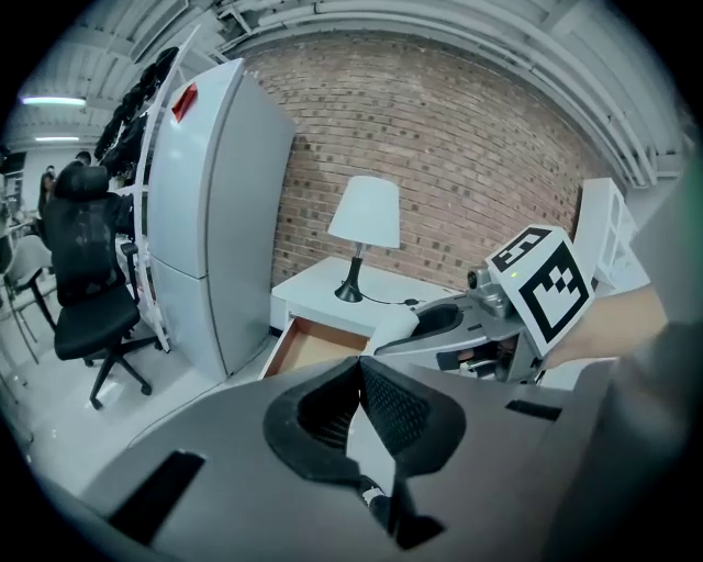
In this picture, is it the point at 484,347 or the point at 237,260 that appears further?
the point at 237,260

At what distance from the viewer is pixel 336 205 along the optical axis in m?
0.950

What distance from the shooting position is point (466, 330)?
114 mm

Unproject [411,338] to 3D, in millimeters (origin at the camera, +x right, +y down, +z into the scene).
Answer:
(51, 54, 140)

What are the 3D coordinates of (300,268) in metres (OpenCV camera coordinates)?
(-0.369, -0.069, 1.104)

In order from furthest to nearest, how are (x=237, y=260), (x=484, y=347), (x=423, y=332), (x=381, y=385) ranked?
(x=237, y=260)
(x=423, y=332)
(x=484, y=347)
(x=381, y=385)

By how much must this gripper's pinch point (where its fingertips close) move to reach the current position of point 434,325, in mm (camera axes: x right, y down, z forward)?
(84, 1, 67)

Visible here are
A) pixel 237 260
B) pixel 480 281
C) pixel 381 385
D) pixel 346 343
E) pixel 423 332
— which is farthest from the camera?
pixel 237 260

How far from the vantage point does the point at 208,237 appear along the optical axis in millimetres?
514

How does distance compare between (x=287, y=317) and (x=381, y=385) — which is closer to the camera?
(x=381, y=385)

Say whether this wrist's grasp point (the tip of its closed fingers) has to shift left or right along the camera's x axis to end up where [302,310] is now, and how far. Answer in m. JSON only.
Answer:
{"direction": "left", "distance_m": 0.182}

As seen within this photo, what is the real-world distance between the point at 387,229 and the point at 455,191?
29.89 inches

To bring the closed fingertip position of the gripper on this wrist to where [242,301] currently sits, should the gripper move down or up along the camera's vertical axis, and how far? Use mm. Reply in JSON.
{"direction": "down", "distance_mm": 77}

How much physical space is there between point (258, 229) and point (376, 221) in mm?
726

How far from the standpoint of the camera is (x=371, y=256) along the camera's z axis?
1012 millimetres

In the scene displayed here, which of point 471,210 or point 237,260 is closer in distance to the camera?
point 237,260

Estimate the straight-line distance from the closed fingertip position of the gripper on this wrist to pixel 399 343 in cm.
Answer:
4.6

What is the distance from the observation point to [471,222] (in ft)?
2.827

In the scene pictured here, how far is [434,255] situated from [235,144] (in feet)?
3.753

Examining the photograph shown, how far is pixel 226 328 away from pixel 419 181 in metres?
1.339

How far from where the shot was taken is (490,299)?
0.383ft

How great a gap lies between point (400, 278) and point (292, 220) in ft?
2.529

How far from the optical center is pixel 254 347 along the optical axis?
1.050 m

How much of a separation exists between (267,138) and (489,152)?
1.262 meters

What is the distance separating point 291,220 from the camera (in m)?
1.011

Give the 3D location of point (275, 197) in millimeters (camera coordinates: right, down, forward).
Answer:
(-465, -480, 866)

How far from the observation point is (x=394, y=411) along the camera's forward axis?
0.070m
